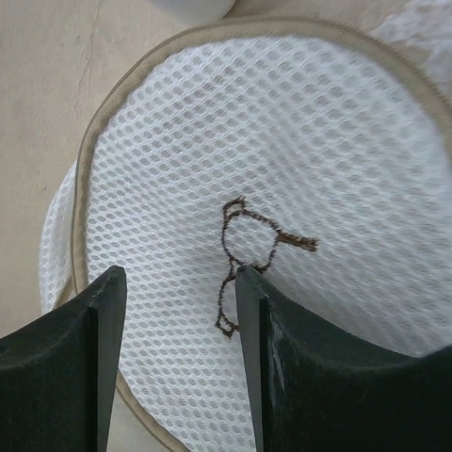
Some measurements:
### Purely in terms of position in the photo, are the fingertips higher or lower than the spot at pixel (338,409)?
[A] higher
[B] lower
A

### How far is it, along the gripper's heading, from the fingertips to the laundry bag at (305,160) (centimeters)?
1.4 centimeters.

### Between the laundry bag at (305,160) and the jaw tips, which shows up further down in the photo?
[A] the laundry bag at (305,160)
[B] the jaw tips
B

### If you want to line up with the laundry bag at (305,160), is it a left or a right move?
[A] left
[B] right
B

